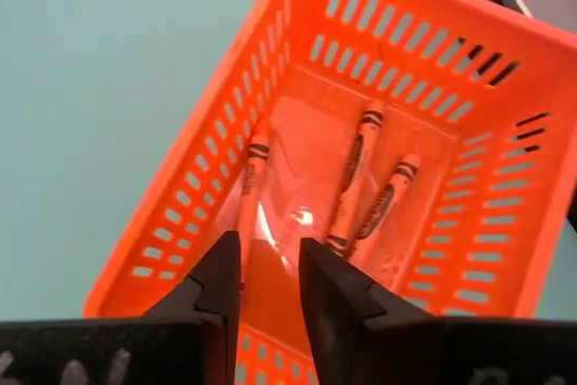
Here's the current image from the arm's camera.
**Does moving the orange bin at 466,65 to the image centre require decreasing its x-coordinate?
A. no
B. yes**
B.

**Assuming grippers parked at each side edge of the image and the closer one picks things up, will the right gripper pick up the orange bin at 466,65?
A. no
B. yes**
B.

